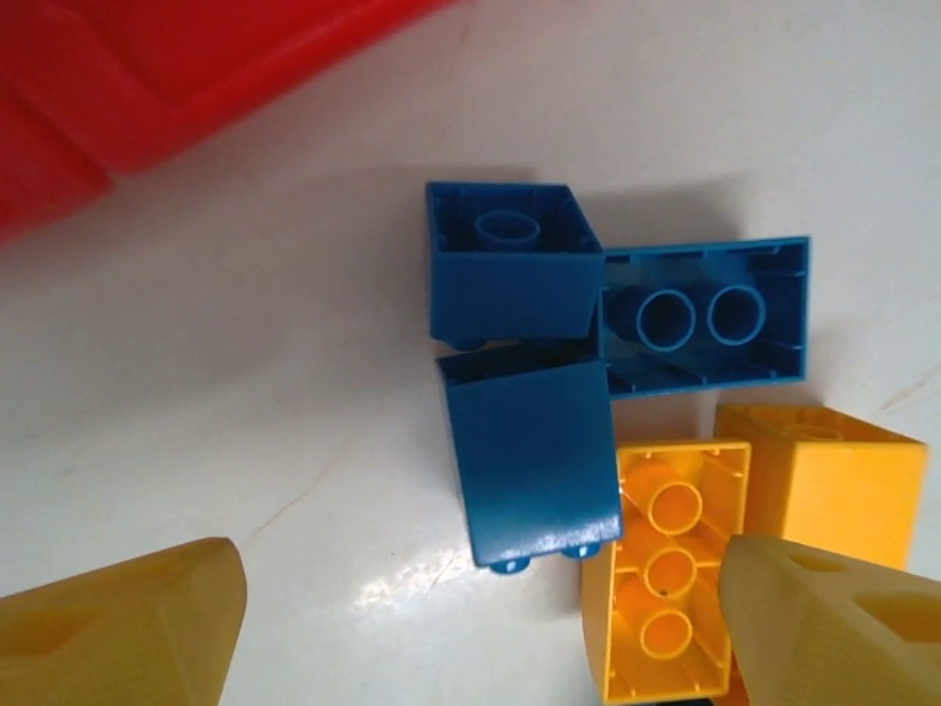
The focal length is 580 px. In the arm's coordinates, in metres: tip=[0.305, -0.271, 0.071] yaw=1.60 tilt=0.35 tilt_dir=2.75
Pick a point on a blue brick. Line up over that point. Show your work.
Blue brick: at (530, 458)
Going straight down, the gripper lands at: (465, 516)
Error right in the image ≈ 0.013 m
Error up in the image ≈ 0.012 m
Image right, in the arm's axes = (cos(yaw), sin(yaw)) = (cos(1.60), sin(1.60)) = (-0.029, 1.000)
Image up, in the arm's axes = (-sin(yaw), cos(yaw)) = (-1.000, -0.029)
Move = error right × image right + error up × image up = 0.013 × (-0.029, 1.000) + 0.012 × (-1.000, -0.029) = (-0.012, 0.013) m
Target = tip + move = (0.305, -0.271) + (-0.012, 0.013) = (0.293, -0.258) m
Distance to move = √((-0.012)² + 0.013²) = 0.018 m
Already lined up (within 0.02 m)? 0.018 < 0.02, so yes
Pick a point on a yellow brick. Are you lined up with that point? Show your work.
Yellow brick: at (665, 586)
Going straight down, the gripper lands at: (465, 516)
Error right in the image ≈ 0.047 m
Error up in the image ≈ -0.024 m
Image right, in the arm's axes = (cos(yaw), sin(yaw)) = (cos(1.60), sin(1.60)) = (-0.029, 1.000)
Image up, in the arm's axes = (-sin(yaw), cos(yaw)) = (-1.000, -0.029)
Move = error right × image right + error up × image up = 0.047 × (-0.029, 1.000) + (-0.024) × (-1.000, -0.029) = (0.023, 0.048) m
Target = tip + move = (0.305, -0.271) + (0.023, 0.048) = (0.328, -0.223) m
Distance to move = √(0.023² + 0.048²) = 0.053 m
Lined up (within 0.02 m)? 0.053 ≥ 0.02, so no
